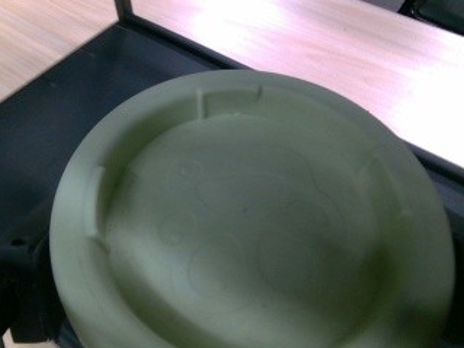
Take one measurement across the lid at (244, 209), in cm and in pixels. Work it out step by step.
Physical size ≈ 8.2 cm
Edges: (54, 209), (442, 209)
Size in the image = 442 − 54 = 388 px
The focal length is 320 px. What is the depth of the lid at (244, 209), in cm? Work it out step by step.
Depth = focal length × physical size ÷ size in the image = 320 × 8.2 ÷ 388 = 6.8 cm
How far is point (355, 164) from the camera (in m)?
0.078
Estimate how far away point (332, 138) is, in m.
0.081
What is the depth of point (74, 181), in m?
0.070
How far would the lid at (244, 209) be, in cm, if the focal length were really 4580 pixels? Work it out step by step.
Depth = focal length × physical size ÷ size in the image = 4580 × 8.2 ÷ 388 = 96.8 cm
